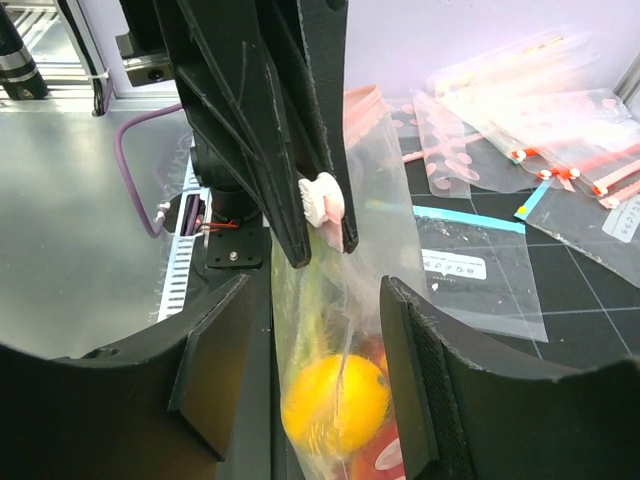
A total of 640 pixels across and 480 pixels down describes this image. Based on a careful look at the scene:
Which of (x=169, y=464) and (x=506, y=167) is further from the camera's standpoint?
(x=506, y=167)

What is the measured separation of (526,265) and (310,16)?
503 millimetres

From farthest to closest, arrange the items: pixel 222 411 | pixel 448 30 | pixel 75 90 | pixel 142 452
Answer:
pixel 75 90
pixel 448 30
pixel 222 411
pixel 142 452

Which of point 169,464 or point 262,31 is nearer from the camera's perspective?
point 169,464

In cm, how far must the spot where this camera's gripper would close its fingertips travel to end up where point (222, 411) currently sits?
5.7

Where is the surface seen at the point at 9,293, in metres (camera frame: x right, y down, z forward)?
(-0.366, 0.063, 0.455)

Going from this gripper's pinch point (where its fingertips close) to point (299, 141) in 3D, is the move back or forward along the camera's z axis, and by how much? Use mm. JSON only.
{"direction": "back", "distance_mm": 26}

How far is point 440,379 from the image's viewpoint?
0.076 meters

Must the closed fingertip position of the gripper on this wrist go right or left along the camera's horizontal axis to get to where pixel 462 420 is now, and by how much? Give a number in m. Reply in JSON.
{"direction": "right", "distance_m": 0.026}

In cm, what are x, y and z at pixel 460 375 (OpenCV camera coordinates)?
(2.4, 2.3, 6.6)

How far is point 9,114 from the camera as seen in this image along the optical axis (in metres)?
0.671

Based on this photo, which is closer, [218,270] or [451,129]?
[218,270]

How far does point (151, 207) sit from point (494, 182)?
51.5cm

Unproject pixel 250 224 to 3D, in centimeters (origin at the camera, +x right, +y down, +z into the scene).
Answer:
(-9.5, -2.0, 52.6)

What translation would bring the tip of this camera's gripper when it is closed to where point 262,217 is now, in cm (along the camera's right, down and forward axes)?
(-7.8, -4.8, 38.5)

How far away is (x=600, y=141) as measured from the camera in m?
0.677

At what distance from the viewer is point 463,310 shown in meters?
0.469

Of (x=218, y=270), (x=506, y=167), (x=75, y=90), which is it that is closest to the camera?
(x=218, y=270)

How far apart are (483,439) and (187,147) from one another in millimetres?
647

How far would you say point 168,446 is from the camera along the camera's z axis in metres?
0.072

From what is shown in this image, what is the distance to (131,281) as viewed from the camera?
0.473 metres

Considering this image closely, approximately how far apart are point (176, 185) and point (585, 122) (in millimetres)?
719

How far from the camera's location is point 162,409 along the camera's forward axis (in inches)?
2.65

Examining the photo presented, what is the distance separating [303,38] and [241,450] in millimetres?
367

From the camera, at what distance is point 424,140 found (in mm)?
660

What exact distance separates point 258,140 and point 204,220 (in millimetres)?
449

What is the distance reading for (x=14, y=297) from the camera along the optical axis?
1.483ft
